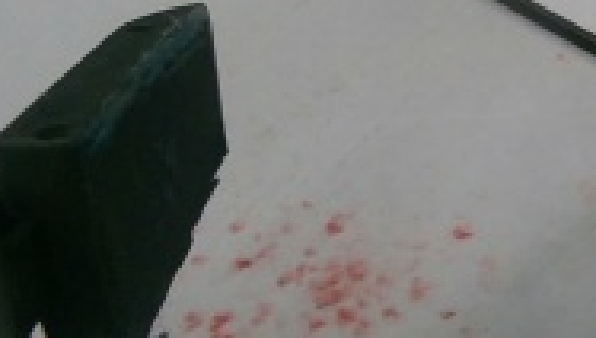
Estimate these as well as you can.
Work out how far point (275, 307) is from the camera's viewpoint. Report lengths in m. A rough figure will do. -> ~0.17 m
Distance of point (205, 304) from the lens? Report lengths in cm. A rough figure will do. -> ~18 cm
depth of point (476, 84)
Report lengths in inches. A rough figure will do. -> ~8 in
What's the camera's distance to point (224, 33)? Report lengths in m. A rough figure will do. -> ~0.24 m
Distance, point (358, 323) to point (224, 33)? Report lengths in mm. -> ~117 mm
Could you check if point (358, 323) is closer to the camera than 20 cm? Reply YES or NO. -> YES
